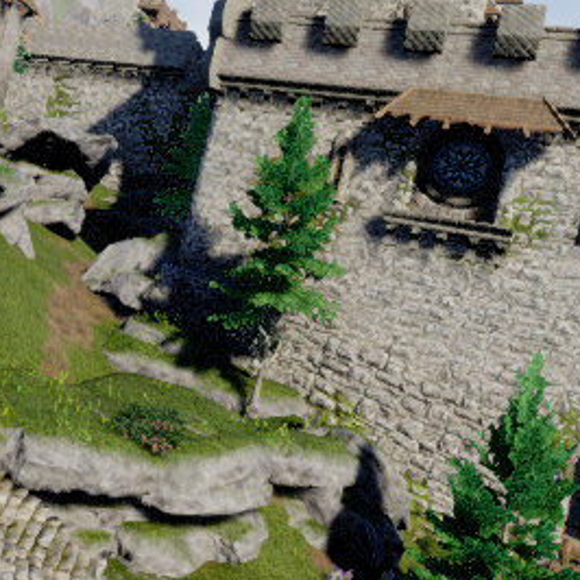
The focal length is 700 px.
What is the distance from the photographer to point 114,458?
1635 centimetres

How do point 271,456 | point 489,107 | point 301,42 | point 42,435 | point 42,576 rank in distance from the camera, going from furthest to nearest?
point 301,42 → point 489,107 → point 271,456 → point 42,435 → point 42,576

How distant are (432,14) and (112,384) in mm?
17385

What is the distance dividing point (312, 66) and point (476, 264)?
31.4ft

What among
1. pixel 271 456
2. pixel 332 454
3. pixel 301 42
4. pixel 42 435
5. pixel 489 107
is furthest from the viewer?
pixel 301 42

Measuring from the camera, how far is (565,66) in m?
25.6

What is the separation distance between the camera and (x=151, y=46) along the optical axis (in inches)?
1717

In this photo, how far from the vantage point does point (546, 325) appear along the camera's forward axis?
25.5 m

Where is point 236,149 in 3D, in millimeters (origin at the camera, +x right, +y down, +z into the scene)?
(-2280, -5799, 28278)

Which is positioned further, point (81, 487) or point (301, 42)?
point (301, 42)

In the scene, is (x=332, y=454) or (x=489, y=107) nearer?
(x=332, y=454)

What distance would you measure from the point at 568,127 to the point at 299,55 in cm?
972

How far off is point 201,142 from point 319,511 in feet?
70.7

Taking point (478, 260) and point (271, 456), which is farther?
point (478, 260)

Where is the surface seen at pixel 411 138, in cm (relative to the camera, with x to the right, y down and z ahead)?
(422, -570, 2686)

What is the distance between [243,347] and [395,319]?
5543mm

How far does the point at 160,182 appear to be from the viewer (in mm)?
43203

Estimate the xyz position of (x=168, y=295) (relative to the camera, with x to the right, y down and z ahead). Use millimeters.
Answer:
(-4882, 167, 27372)

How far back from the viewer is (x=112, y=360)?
23.7 m

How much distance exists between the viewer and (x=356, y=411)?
25.8m

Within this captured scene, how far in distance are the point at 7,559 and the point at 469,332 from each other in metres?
17.6

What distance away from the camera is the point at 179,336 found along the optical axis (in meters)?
25.4

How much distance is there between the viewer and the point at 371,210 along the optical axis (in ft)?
88.5
